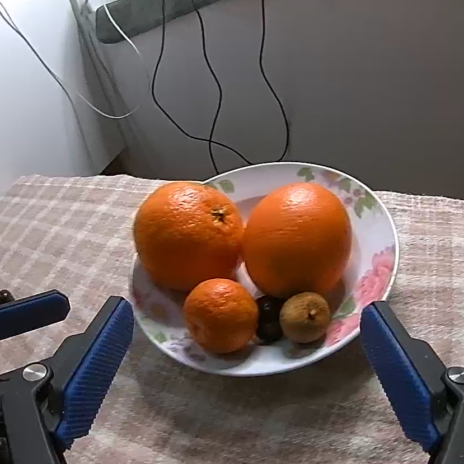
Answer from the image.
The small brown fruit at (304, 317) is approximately 2.6 centimetres in width.
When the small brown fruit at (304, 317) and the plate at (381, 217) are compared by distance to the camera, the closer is the small brown fruit.
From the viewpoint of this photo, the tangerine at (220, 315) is 16.4 centimetres away.
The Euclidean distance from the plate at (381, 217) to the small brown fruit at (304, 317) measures 9.5 centimetres.
